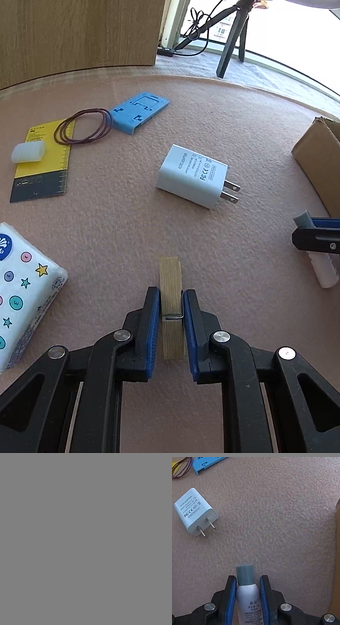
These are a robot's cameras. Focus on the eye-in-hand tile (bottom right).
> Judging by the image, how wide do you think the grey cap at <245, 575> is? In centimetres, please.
1.5 cm wide.
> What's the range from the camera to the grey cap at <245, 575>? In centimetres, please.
I'd say 11.7 cm.
